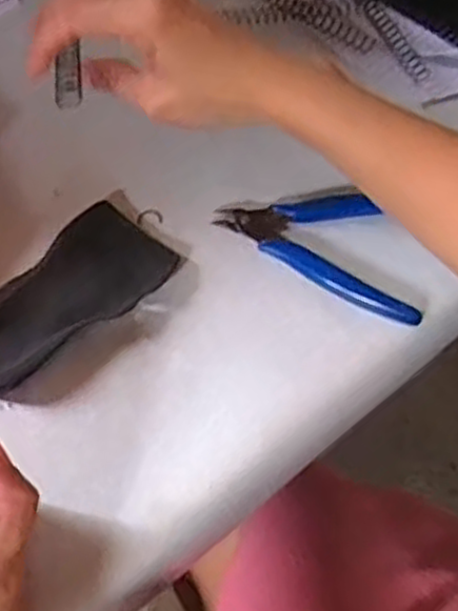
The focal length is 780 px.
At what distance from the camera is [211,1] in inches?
21.06

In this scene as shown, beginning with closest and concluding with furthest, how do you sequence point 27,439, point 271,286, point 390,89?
point 27,439
point 271,286
point 390,89

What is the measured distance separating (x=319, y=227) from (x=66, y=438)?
0.180 metres

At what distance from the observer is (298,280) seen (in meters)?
0.429

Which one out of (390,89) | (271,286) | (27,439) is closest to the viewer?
(27,439)

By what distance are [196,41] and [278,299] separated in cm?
14.7

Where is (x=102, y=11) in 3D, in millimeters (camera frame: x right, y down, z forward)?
(-59, -138, 345)

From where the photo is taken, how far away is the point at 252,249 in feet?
1.426

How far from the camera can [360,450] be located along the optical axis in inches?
49.14

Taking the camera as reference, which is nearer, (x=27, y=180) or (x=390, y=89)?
(x=27, y=180)

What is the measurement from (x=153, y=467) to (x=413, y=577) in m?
0.204

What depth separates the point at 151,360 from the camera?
1.327ft

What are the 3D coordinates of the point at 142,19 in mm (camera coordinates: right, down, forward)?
(-40, -132, 341)

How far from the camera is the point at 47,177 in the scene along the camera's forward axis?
0.448m

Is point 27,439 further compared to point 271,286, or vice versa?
point 271,286

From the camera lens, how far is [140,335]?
411mm

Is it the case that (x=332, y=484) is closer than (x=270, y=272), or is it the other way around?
(x=270, y=272)

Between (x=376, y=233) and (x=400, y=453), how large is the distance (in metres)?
0.879

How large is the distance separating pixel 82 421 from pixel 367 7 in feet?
1.123

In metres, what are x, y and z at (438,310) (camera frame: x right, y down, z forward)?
(0.110, 0.002, 0.417)

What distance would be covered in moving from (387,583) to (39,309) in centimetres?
26.8

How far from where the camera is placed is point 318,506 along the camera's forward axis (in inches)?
20.71

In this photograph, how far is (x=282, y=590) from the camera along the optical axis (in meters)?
0.511
